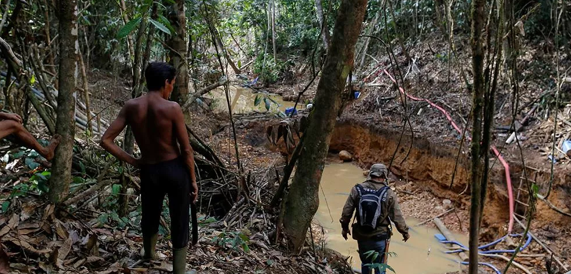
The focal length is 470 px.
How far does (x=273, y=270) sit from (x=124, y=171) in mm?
1634

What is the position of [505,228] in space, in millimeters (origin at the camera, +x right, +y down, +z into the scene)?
(4155, 1728, 9072)

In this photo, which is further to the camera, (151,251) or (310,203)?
(310,203)

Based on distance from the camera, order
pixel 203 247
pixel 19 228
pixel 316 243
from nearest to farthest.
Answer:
pixel 19 228 < pixel 203 247 < pixel 316 243

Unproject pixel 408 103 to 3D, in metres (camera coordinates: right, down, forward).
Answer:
(3.20, -0.87, 12.41)

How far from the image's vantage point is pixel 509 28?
10.3 feet

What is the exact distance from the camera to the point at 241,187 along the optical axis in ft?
18.4

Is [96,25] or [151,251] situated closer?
[151,251]

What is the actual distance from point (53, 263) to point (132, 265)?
549 mm

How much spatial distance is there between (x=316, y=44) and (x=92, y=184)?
2.56m

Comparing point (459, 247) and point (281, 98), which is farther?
point (281, 98)

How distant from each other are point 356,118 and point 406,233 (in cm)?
794

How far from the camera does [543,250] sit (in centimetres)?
830

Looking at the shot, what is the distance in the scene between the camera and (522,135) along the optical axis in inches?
392

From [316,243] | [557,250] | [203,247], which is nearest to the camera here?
[203,247]

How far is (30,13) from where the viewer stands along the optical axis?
4574mm

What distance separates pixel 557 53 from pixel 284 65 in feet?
48.3

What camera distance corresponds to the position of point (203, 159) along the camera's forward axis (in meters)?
5.72

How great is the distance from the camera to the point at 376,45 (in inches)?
629

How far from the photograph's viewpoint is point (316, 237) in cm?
849

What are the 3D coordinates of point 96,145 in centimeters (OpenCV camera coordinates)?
(-204, 10, 497)

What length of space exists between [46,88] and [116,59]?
8.84 meters

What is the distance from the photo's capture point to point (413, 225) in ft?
32.6
